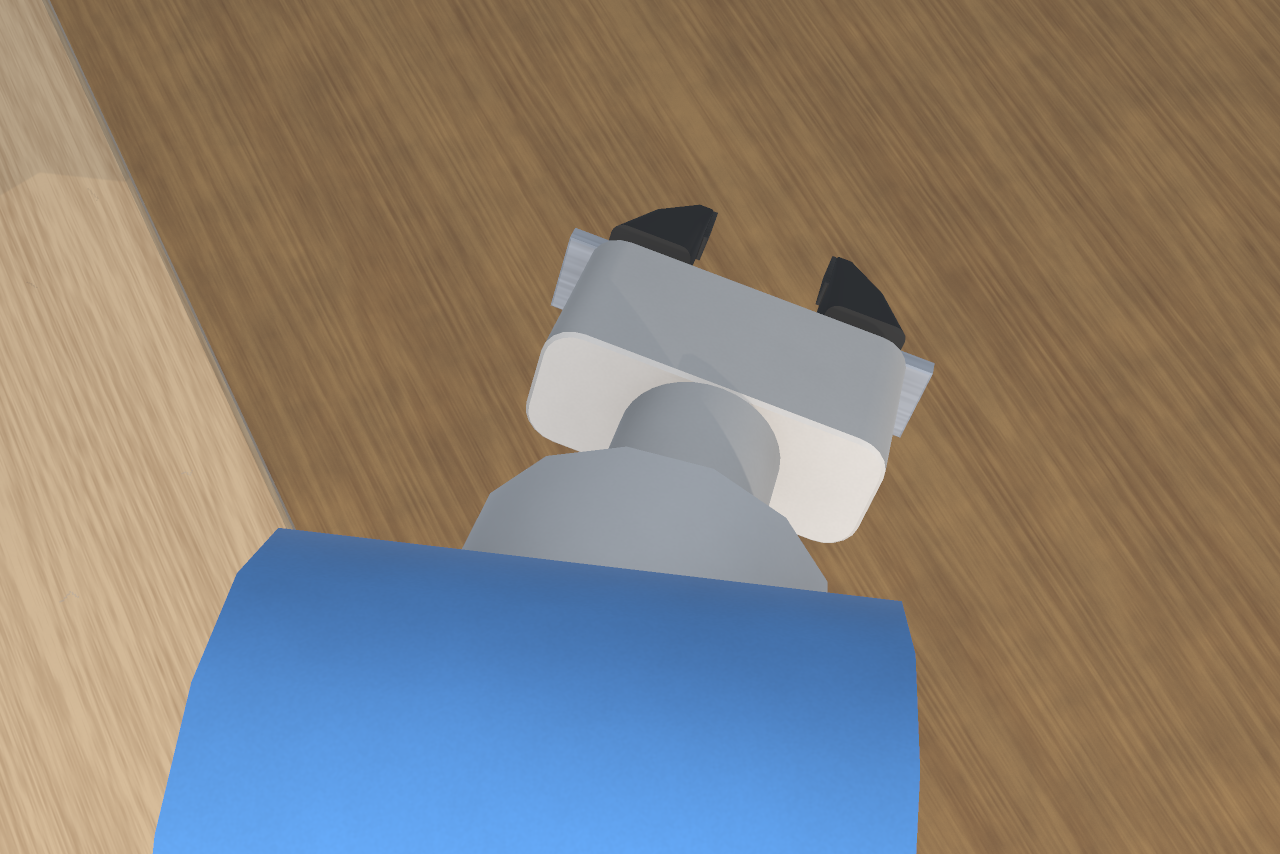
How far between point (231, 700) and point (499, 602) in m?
0.047

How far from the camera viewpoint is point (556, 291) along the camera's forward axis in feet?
1.388

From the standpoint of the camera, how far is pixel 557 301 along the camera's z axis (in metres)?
0.425

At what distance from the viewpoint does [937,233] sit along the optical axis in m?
1.518

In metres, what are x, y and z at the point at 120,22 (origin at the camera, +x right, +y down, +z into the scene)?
(-0.547, -0.426, 1.613)

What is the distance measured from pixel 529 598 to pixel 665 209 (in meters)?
0.193

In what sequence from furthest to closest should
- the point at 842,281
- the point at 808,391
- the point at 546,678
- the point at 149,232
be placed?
the point at 149,232, the point at 842,281, the point at 808,391, the point at 546,678

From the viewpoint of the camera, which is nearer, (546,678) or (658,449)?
(546,678)

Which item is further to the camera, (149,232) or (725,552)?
(149,232)

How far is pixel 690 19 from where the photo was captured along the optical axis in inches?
63.84

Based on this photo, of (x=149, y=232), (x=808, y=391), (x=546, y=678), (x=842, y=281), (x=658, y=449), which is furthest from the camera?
(x=149, y=232)

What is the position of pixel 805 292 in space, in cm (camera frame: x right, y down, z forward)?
(16.1, -13.1, 149.0)

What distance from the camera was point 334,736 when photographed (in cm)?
24.1

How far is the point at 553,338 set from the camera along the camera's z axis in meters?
0.375

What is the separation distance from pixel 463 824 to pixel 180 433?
1.190 ft

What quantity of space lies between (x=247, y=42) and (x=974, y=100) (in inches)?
29.90

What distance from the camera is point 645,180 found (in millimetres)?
1540

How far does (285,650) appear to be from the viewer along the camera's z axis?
0.250 m

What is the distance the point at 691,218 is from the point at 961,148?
1.189 meters

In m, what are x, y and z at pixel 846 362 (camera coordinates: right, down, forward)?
(0.053, -0.016, 0.392)

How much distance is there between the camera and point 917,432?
56.36 inches

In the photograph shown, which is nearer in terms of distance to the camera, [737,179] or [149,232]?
[149,232]
